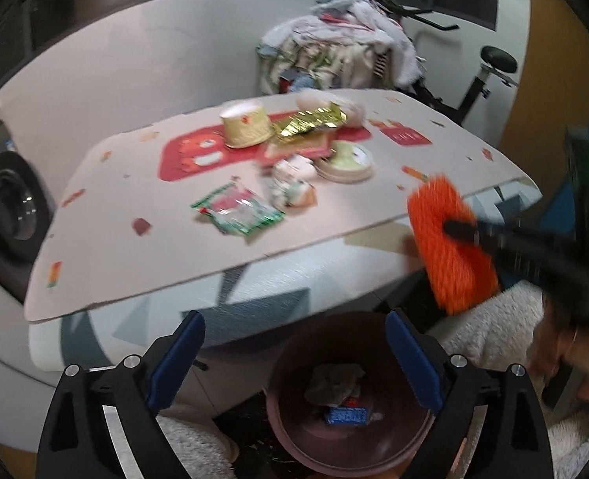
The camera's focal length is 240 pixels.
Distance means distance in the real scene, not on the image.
Point (213, 90) and point (355, 342) sit about 1264 mm from each other.
The vector from point (384, 186) to point (474, 111) has a length of 1320 mm.
Judging by eye, point (474, 111) is 964 mm from the camera.
Depth-wise, point (213, 90) exceeds point (303, 121) by 726 mm.
Comparing point (257, 43) and point (357, 278), the smaller distance from the camera belongs to point (357, 278).
When point (384, 186) and point (355, 342) are compared by distance to the camera, the closer is point (384, 186).
